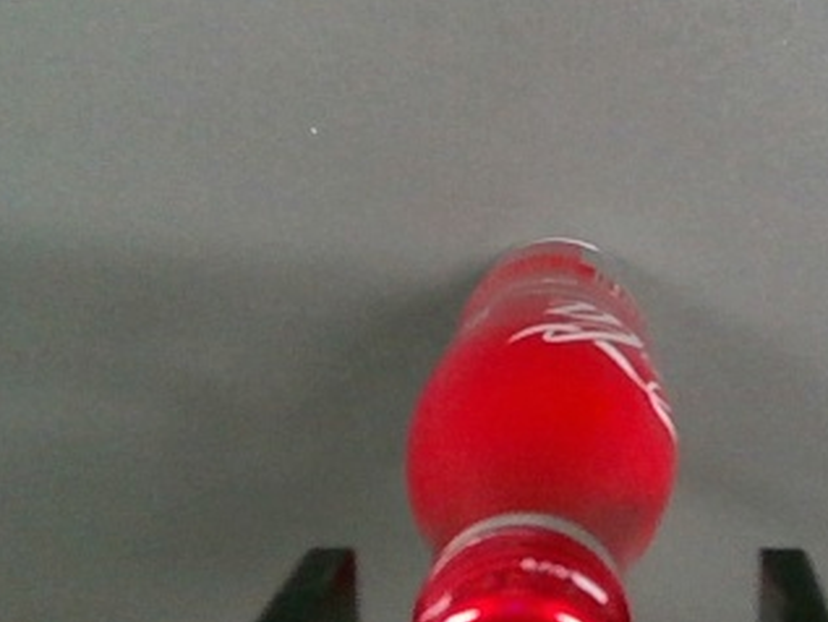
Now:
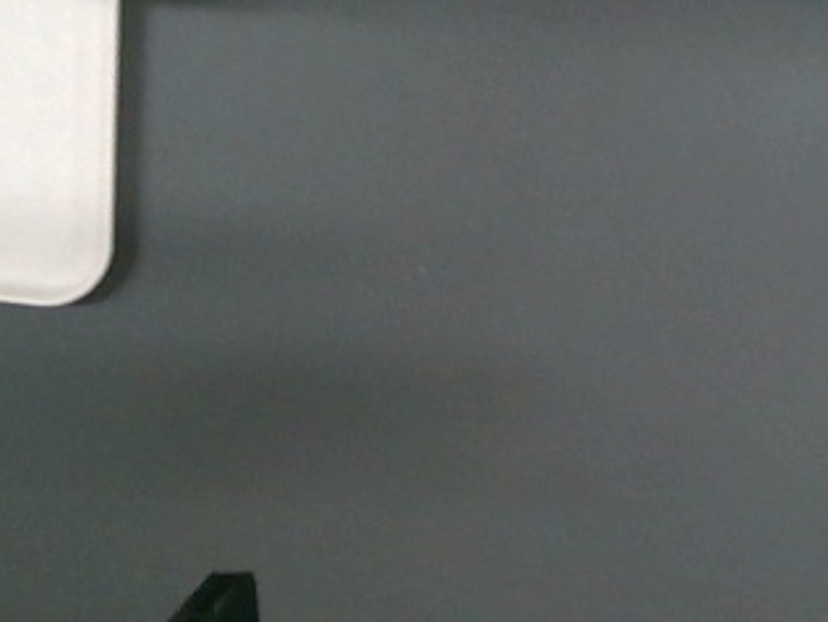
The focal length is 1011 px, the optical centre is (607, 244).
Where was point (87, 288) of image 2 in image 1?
out of view
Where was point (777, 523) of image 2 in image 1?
out of view
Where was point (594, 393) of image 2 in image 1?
hidden
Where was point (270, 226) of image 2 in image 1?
[47, 29]
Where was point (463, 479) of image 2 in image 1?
[364, 509]
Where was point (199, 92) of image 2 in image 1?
out of view
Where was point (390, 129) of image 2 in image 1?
out of view
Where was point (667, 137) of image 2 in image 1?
out of view
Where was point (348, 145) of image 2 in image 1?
out of view
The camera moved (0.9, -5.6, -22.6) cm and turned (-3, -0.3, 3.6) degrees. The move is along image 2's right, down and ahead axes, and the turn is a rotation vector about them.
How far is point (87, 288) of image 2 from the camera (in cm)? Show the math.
Same point in image 1: out of view, so can't triangulate
Depth by eye ~ 49.9 cm
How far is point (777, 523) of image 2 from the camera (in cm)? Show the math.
Same point in image 1: out of view, so can't triangulate
Depth by eye ~ 55.3 cm
